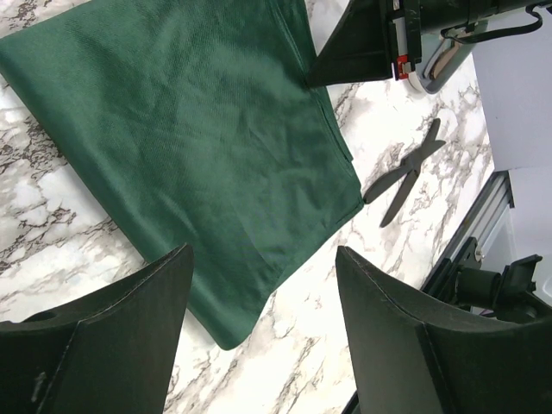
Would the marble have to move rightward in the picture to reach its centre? yes
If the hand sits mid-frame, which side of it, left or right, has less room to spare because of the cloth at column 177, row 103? left
